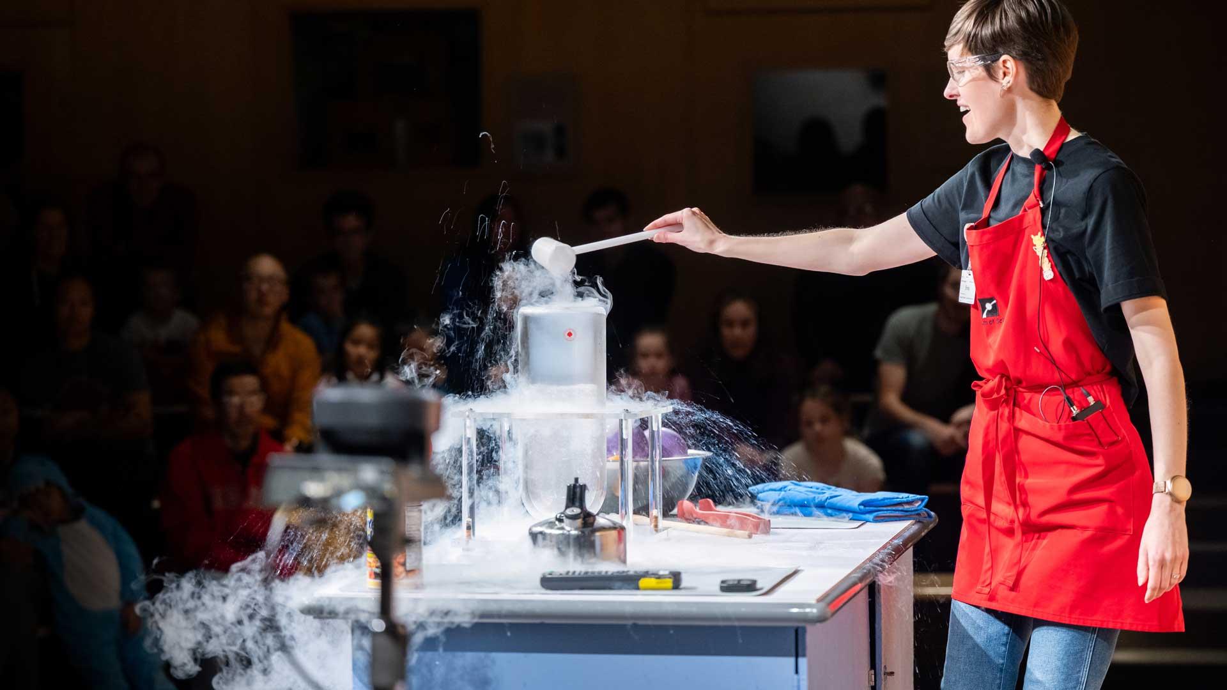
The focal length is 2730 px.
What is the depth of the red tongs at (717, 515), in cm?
441.8
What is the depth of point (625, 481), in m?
4.062
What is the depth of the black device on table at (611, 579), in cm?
337.9
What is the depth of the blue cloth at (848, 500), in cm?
479.7
